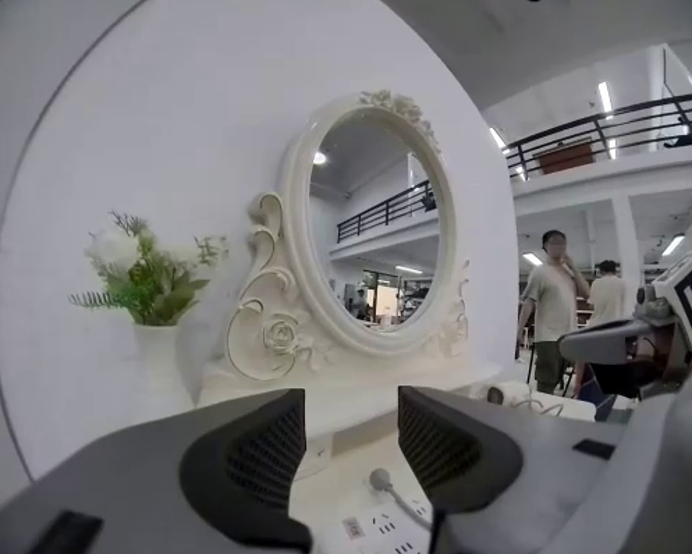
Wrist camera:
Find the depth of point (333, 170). 44.8 centimeters
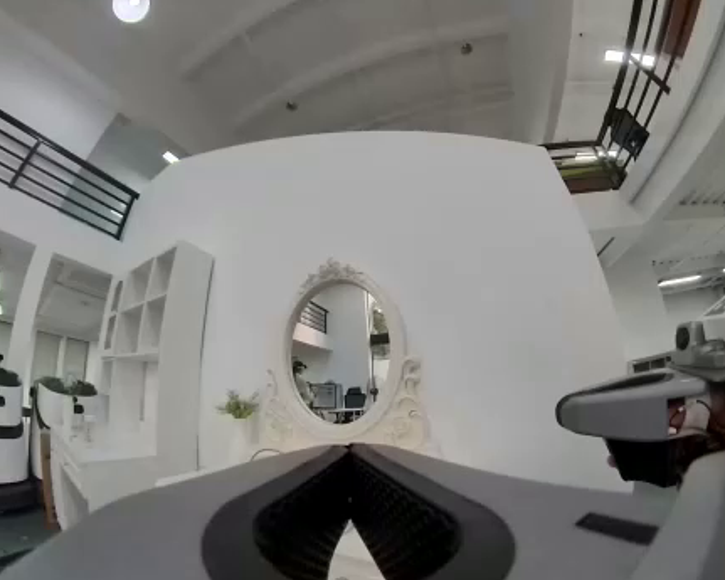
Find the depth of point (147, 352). 106.6 centimeters
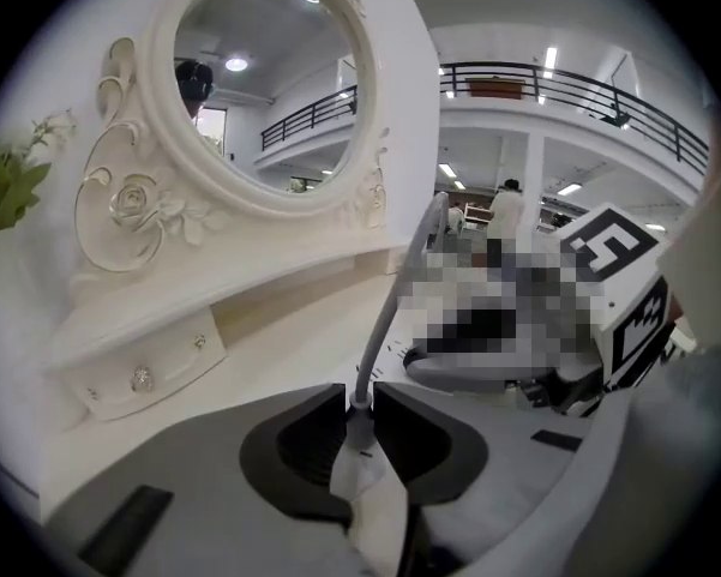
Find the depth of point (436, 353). 12.6 centimeters
